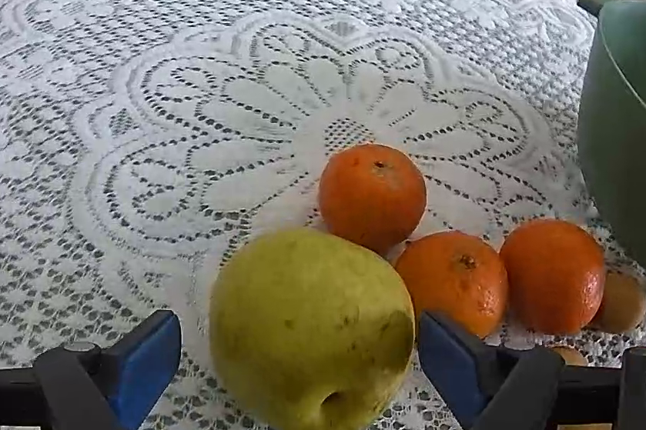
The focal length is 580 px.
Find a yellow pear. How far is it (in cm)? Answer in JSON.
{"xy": [310, 317], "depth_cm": 14.5}
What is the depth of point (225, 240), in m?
0.231
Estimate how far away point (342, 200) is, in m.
0.218
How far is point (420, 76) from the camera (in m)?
0.333
